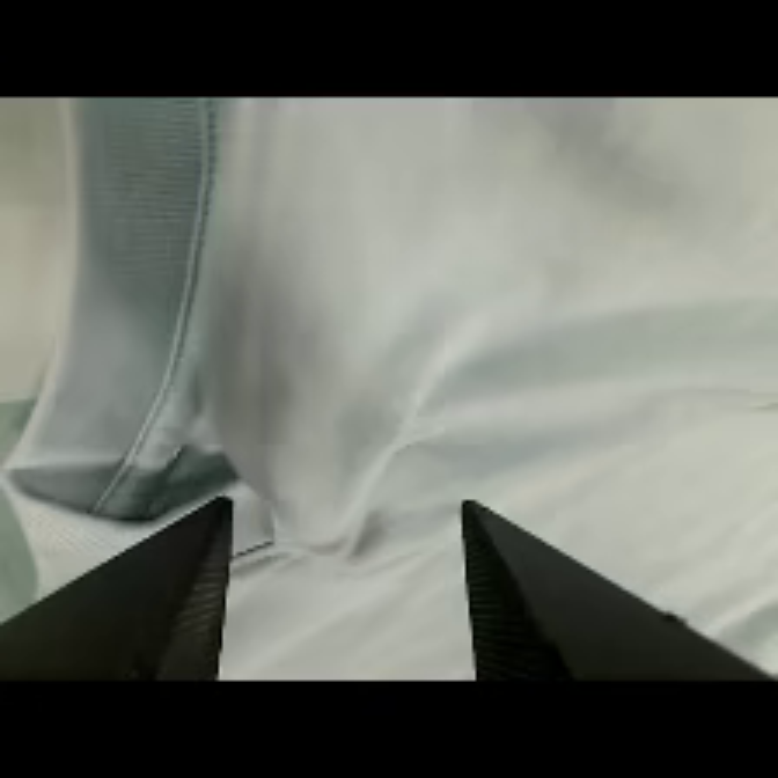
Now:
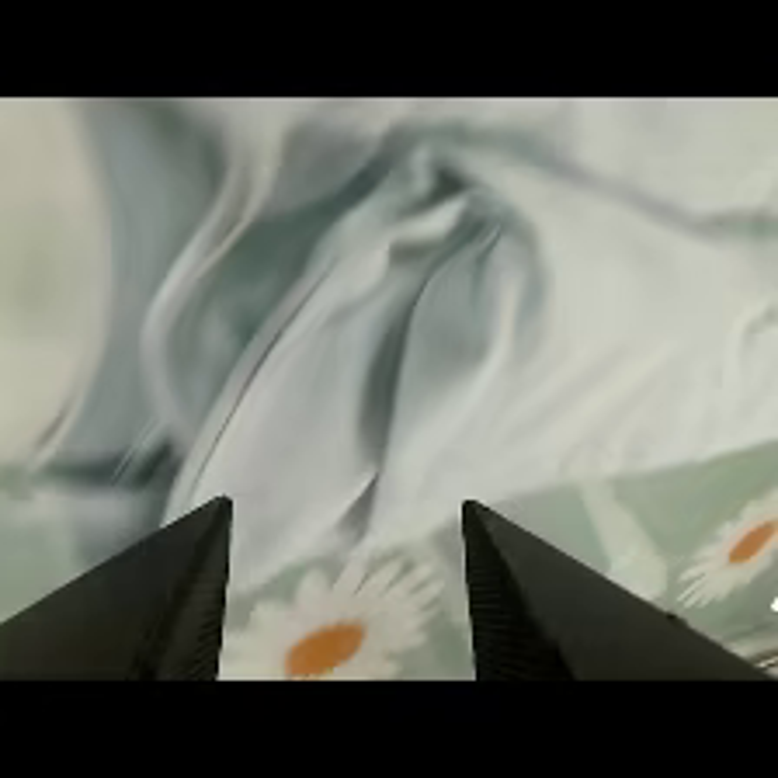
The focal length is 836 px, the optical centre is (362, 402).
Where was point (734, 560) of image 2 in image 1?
out of view
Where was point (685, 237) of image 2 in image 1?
out of view
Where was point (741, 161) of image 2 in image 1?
out of view
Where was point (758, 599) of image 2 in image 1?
out of view
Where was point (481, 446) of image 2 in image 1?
[614, 399]
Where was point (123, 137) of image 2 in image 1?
out of view
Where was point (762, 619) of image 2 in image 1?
out of view
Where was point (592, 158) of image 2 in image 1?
out of view
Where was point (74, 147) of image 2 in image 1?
out of view
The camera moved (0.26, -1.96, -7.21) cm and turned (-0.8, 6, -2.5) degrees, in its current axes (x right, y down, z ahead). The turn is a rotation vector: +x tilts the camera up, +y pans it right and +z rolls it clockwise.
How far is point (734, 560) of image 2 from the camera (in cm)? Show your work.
In image 1: out of view, so can't triangulate
Depth by eye ≈ 55.1 cm
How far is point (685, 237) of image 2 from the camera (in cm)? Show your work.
In image 1: out of view, so can't triangulate
Depth by eye ≈ 31.5 cm
